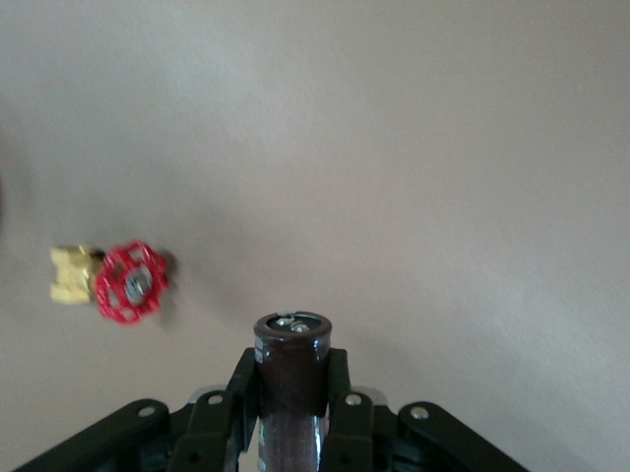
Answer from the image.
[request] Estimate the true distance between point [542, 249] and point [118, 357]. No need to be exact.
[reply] 0.30 m
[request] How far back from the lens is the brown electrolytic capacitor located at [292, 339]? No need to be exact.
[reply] 0.14 m
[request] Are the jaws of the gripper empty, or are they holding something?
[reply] The jaws of the gripper are holding an object.
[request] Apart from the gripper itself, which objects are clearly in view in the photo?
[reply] A brass-coloured valve with a red handwheel and a brown cylinder
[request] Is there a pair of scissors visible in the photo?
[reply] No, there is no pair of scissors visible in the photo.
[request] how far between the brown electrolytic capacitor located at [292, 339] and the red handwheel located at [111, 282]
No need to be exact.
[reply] 0.14 m
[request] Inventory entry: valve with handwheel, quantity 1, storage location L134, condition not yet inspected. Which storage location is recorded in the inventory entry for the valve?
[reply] L134
